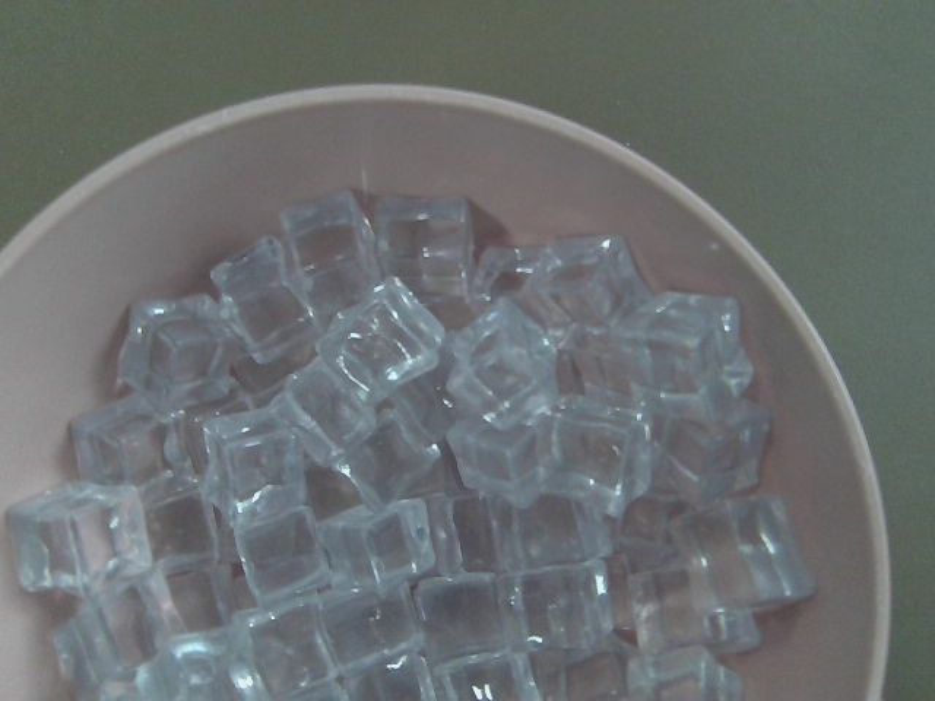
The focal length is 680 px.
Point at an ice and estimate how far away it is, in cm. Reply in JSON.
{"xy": [79, 533], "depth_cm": 16.1}
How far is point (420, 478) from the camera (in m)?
0.186
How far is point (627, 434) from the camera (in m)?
0.171
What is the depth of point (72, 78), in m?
0.233
